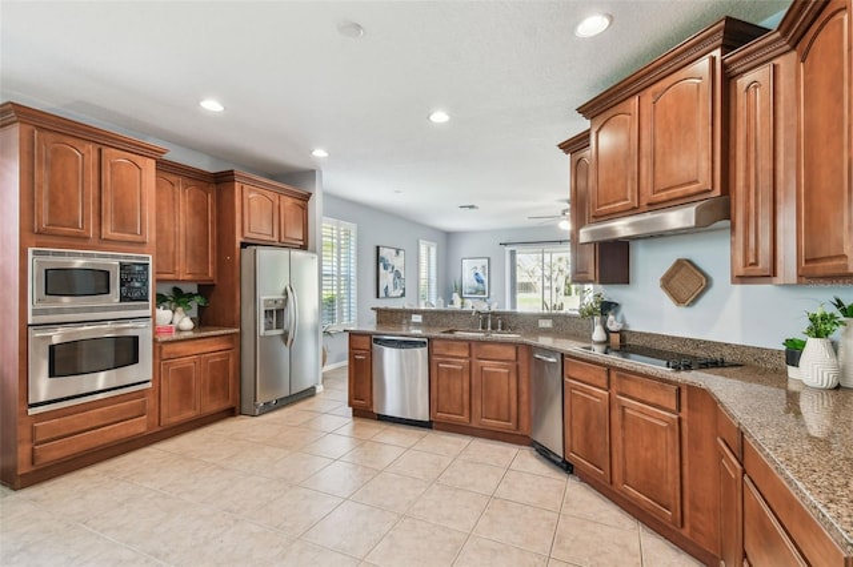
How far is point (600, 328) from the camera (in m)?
3.102
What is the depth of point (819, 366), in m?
1.761
